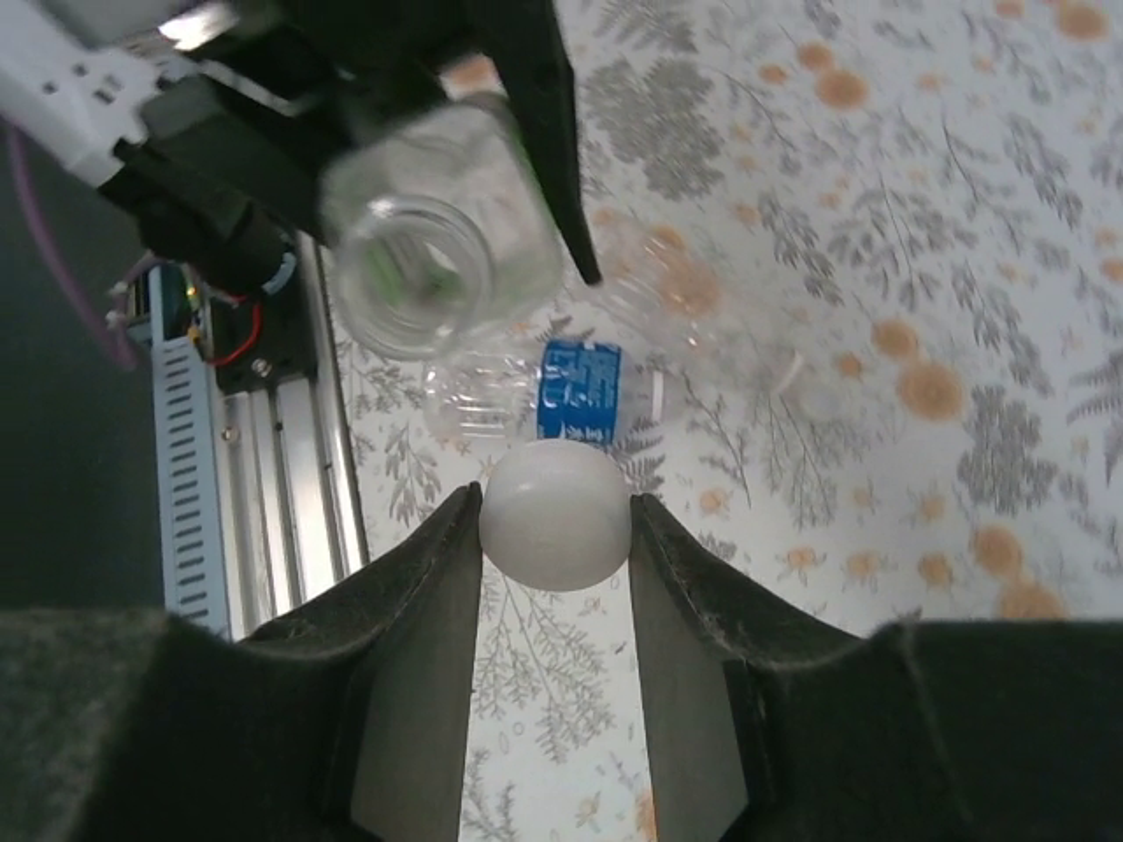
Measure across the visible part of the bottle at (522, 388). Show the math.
Actual size ≈ 17.7 cm
Edge pixels: (423, 383), (680, 398)
Size in pixels = √((680 - 423)² + (398 - 383)²) = 257 px
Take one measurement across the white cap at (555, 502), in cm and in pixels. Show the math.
Actual size ≈ 3.2 cm
Edge pixels: (555, 441), (555, 590)
Size in pixels = 590 - 441 = 149 px
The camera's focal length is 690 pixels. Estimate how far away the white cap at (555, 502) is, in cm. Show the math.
Depth = focal length · actual size / size in pixels = 690 · 3.2 / 149 = 14.8 cm
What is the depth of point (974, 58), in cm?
54.6
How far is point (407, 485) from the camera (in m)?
0.454
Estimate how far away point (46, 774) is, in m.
0.030
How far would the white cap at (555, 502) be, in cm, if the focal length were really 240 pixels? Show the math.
Depth = focal length · actual size / size in pixels = 240 · 3.2 / 149 = 5.2 cm
